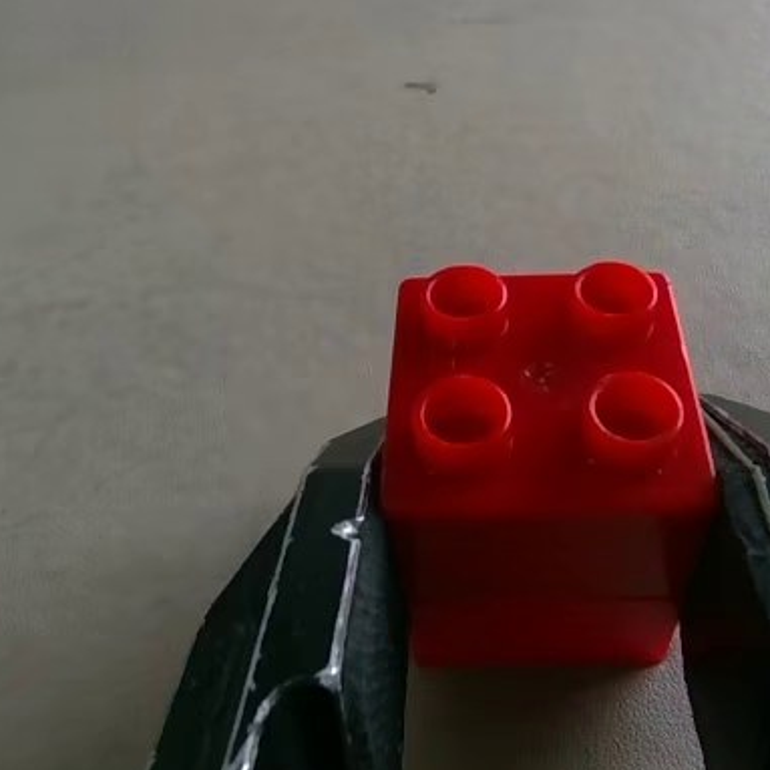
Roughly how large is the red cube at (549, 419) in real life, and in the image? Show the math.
Real size ≈ 4.5 cm
Edges: (549, 276), (549, 662)
Apparent size = 662 − 276 = 386 px
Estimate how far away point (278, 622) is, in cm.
6.0
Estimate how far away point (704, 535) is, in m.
0.072
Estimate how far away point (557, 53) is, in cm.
19.3
